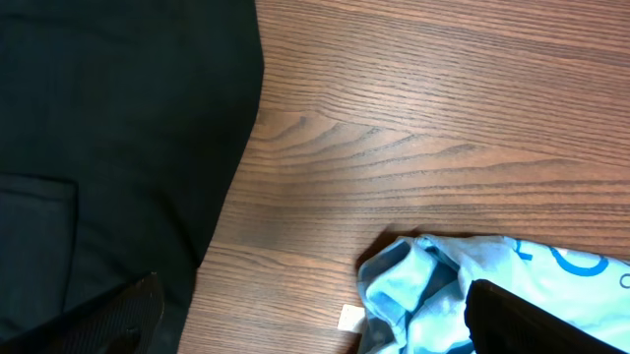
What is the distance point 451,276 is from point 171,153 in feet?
0.81

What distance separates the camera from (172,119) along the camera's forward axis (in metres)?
0.26

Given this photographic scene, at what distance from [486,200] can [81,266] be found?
1.180ft

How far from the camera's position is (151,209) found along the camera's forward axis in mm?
273

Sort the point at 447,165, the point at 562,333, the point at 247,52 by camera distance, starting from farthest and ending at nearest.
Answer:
the point at 447,165, the point at 247,52, the point at 562,333

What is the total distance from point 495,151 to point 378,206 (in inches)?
4.39

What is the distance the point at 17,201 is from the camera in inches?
10.35

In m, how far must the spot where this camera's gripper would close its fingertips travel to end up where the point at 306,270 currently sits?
0.20

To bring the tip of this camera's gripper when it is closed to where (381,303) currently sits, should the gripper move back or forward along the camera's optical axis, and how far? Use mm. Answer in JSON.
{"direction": "forward", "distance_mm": 161}

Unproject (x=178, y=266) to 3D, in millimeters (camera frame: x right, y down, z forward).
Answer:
(-121, 79, 280)

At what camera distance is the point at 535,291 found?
0.936 feet

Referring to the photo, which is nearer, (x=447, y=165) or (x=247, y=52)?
(x=247, y=52)

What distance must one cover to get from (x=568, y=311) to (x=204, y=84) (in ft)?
1.23

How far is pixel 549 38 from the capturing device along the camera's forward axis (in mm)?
259

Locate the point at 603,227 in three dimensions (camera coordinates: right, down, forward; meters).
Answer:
(0.260, 0.045, 0.286)

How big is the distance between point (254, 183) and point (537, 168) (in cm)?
24.8

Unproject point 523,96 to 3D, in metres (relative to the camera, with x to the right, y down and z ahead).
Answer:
(0.174, -0.068, 0.267)

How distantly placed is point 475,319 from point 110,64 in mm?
296

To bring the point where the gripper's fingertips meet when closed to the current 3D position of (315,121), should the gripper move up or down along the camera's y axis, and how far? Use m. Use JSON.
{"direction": "up", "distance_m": 0.081}

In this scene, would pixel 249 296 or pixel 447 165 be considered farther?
pixel 249 296

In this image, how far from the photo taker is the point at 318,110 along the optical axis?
26.9 centimetres

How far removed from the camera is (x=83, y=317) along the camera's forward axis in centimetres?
6.5

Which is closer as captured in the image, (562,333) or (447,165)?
(562,333)

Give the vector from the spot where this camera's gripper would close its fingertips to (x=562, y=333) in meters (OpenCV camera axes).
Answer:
(0.049, -0.003, -0.033)

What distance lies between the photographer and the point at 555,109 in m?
0.27

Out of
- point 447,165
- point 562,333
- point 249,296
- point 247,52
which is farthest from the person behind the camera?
point 249,296

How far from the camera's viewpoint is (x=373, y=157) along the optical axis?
275mm
